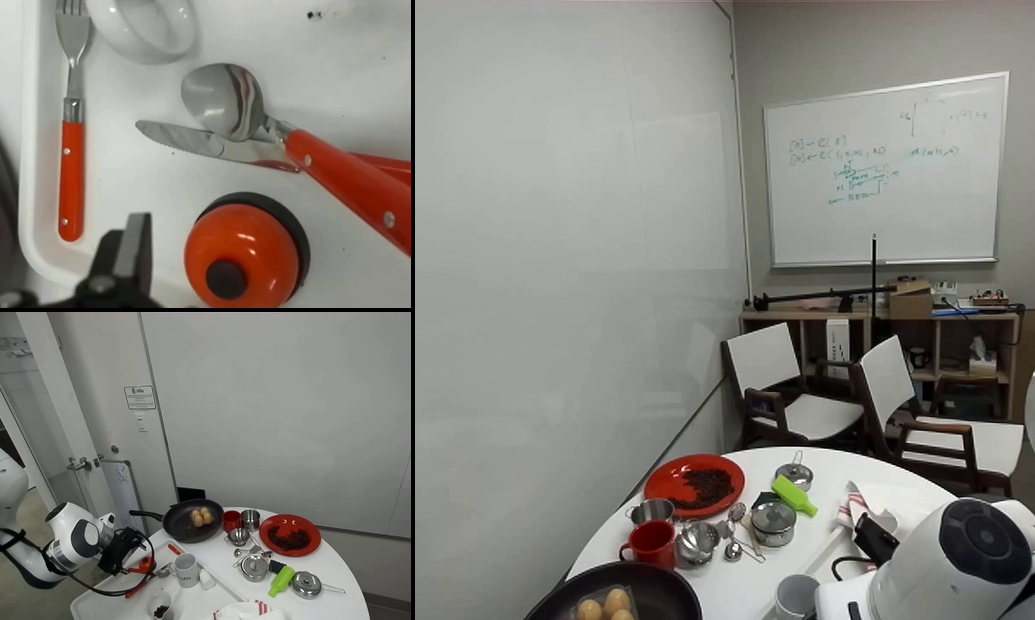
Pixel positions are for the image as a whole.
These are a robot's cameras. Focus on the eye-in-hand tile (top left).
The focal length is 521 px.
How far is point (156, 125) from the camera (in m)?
0.321
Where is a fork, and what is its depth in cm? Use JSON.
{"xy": [73, 165], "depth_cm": 35.5}
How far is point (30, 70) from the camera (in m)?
0.340
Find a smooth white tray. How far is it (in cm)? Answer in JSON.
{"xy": [30, 130], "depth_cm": 35.1}
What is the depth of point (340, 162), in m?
0.191
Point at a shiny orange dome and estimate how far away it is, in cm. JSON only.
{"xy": [253, 236], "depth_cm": 27.1}
